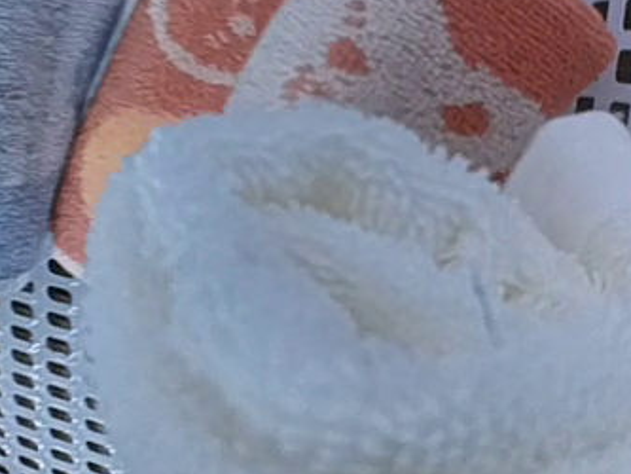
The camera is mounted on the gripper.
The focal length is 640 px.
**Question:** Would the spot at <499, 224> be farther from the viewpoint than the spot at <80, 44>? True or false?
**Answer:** false

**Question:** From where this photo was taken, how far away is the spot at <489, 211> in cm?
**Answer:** 6.9 cm

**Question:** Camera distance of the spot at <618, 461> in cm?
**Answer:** 5.7 cm

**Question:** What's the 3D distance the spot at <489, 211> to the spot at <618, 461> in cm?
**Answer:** 3.0 cm

